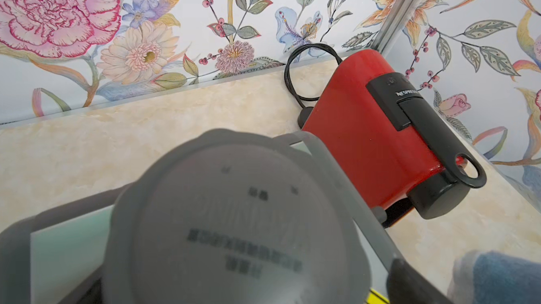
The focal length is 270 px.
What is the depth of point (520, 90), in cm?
56.1
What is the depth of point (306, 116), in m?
0.540
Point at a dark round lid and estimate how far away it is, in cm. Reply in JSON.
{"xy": [237, 274], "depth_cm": 5.9}
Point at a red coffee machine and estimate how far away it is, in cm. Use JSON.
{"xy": [400, 155], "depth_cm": 29.5}
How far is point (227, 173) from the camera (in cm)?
7.6
